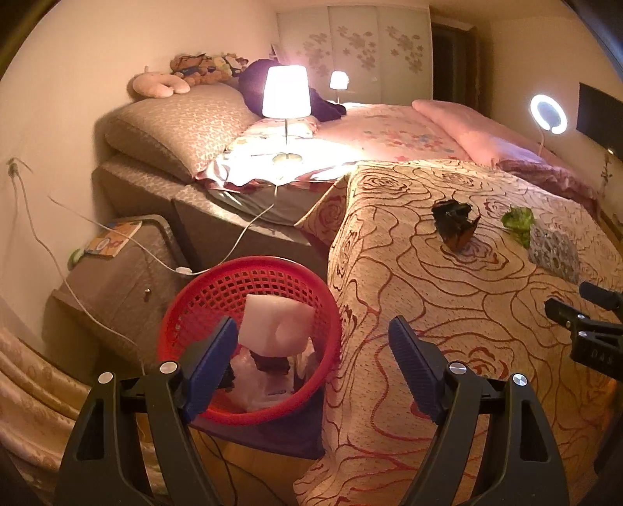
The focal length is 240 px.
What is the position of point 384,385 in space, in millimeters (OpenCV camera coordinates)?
(44, 76, 125)

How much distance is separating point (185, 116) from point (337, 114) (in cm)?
96.2

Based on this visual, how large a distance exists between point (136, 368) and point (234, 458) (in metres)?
0.429

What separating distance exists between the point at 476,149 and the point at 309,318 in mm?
935

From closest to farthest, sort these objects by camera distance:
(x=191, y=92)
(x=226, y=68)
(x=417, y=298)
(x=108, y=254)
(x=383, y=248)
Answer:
(x=417, y=298) < (x=383, y=248) < (x=108, y=254) < (x=191, y=92) < (x=226, y=68)

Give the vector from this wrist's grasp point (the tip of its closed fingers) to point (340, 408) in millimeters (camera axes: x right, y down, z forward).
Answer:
(24, 84, 33)

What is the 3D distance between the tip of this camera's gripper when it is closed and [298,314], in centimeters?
14.3

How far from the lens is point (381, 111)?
1606mm

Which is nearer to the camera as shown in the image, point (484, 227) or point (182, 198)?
point (484, 227)

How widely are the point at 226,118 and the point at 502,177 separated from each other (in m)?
1.175

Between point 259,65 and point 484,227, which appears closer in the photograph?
point 484,227

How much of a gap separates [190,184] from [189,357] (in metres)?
0.859

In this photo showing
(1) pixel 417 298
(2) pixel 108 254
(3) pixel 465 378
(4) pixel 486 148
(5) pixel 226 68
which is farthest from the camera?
(5) pixel 226 68

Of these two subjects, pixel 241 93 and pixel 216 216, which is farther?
pixel 241 93

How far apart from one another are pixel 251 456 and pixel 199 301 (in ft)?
1.871

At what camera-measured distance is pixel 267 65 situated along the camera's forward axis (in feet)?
3.702

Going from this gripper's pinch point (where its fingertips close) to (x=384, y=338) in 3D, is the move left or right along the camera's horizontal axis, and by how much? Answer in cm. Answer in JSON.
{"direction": "right", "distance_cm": 4.9}

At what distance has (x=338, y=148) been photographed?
0.867 metres

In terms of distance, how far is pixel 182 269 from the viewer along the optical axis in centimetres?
72.9

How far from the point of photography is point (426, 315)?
15.9 centimetres

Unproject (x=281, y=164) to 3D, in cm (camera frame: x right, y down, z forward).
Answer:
(-10.5, -33.8, 81.0)

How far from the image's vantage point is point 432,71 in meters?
2.343

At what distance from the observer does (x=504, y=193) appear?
29.6 cm

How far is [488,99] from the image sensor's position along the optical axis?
2186mm

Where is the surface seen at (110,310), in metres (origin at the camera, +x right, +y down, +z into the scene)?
(-0.582, 0.148, 0.505)

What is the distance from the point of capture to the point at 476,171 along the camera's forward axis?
384 millimetres

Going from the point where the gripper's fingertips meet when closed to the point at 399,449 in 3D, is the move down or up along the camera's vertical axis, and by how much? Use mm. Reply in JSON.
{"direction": "down", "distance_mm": 71}
